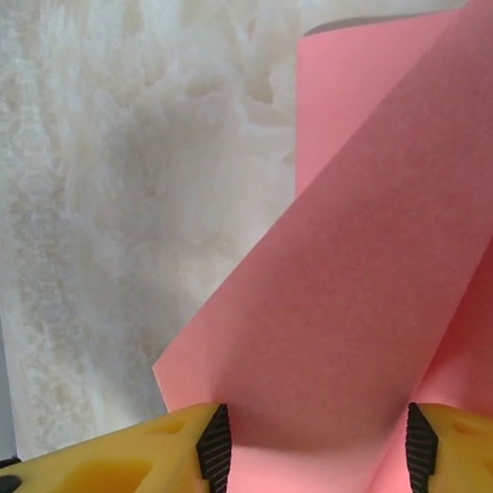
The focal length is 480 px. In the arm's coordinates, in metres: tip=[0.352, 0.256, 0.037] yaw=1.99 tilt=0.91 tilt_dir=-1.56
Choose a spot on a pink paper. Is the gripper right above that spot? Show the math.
Pink paper: at (317, 338)
Where the gripper would land: (319, 426)
Error right in the image ≈ 0.003 m
Error up in the image ≈ 0.018 m
Image right, in the arm's axes = (cos(yaw), sin(yaw)) = (cos(1.99), sin(1.99)) = (-0.407, 0.913)
Image up, in the arm's axes = (-sin(yaw), cos(yaw)) = (-0.913, -0.407)
Move = error right · image right + error up · image up = 0.003 · (-0.407, 0.913) + 0.018 · (-0.913, -0.407) = (-0.018, -0.005) m
Target = tip + move = (0.352, 0.256) + (-0.018, -0.005) = (0.334, 0.251) m
Distance to move = √((-0.018)² + (-0.005)²) = 0.019 m
Lined up (within 0.02 m)? 0.019 < 0.02, so yes
